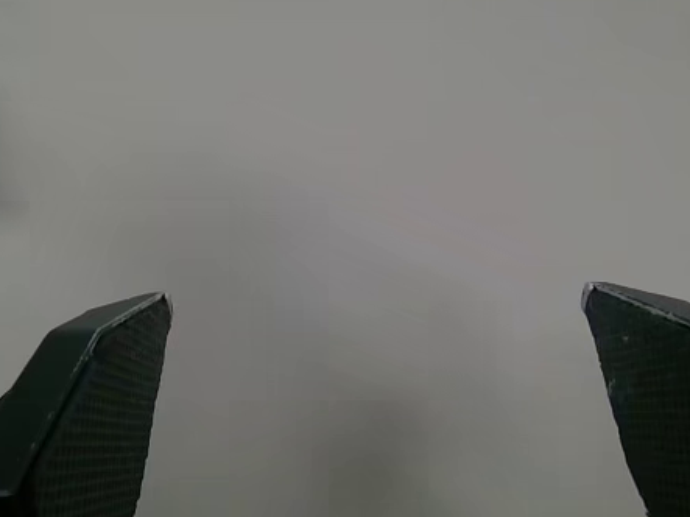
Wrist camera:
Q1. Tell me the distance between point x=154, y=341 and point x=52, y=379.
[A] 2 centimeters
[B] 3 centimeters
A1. B

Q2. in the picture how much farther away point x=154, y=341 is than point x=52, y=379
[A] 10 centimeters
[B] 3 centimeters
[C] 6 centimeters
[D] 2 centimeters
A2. B

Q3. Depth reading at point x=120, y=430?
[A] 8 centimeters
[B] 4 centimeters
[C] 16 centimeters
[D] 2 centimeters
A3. A

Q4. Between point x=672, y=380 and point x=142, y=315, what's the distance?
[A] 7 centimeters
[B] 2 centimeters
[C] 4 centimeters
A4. A

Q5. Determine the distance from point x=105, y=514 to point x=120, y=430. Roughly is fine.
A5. 1 centimeter

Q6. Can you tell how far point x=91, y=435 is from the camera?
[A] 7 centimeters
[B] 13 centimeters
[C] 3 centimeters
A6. A

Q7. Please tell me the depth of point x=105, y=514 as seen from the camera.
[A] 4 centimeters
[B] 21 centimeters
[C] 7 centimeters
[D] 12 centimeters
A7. C

